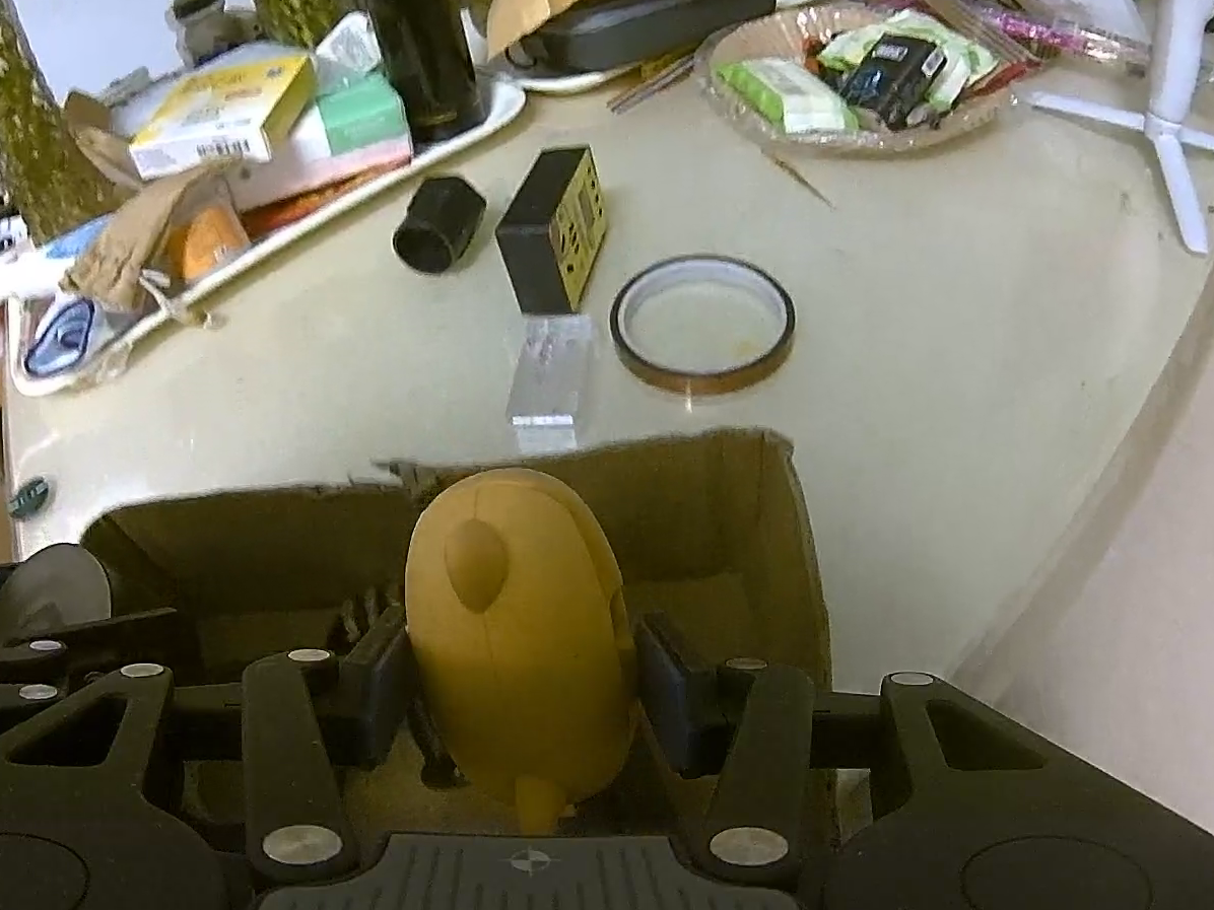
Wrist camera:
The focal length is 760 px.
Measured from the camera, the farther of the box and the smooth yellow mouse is the box.
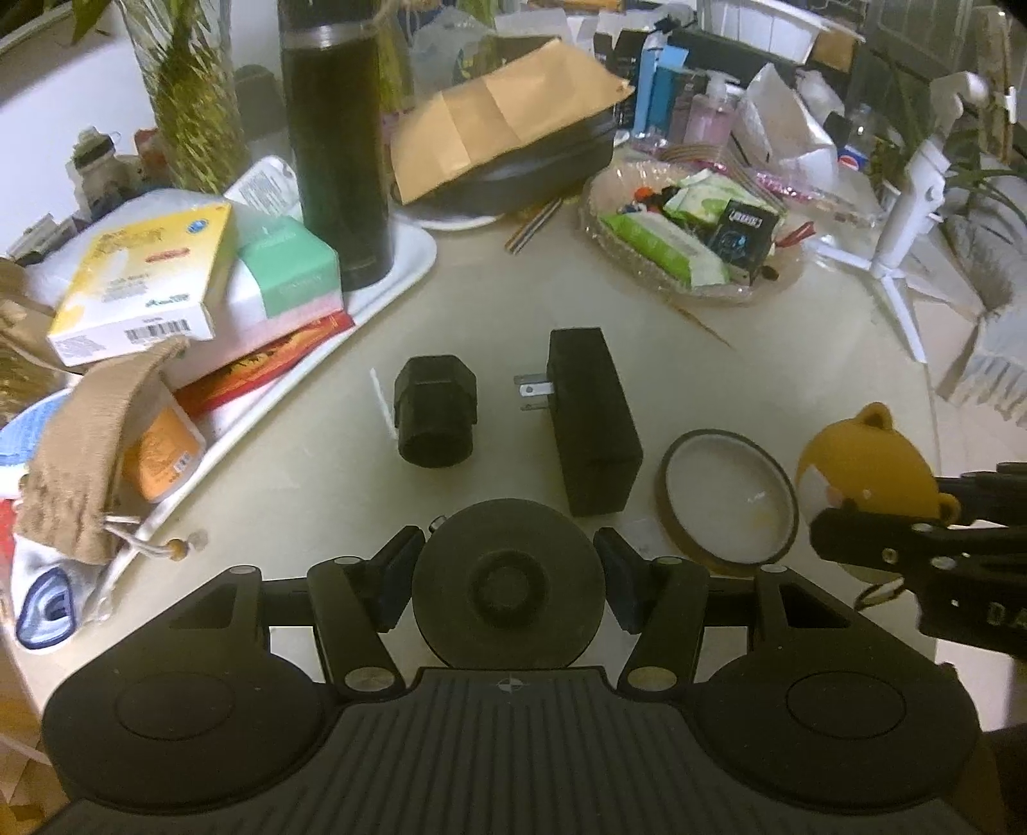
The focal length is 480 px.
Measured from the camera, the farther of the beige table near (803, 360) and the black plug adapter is the beige table.
